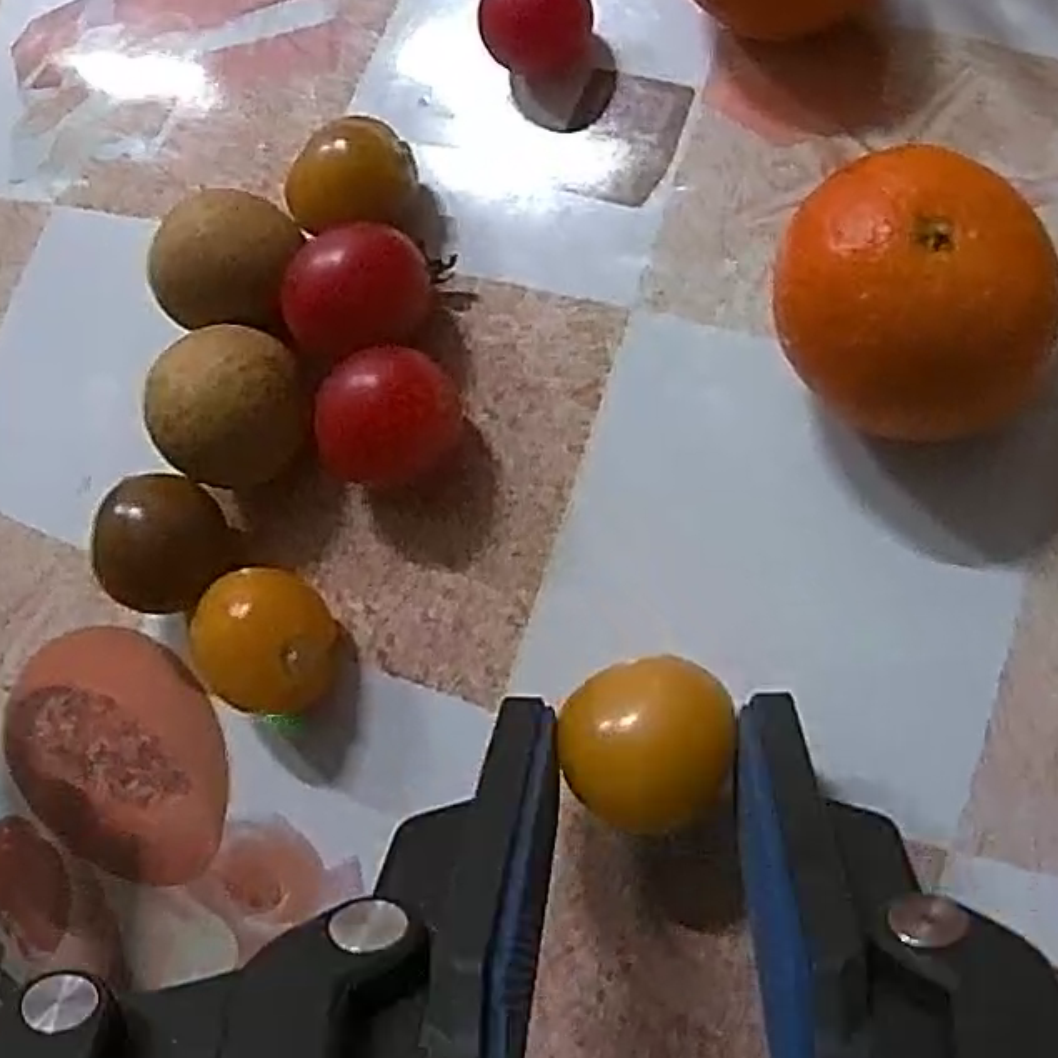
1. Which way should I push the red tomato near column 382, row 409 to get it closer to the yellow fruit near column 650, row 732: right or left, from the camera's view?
Right
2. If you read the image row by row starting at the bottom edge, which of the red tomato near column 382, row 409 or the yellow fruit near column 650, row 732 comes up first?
The yellow fruit
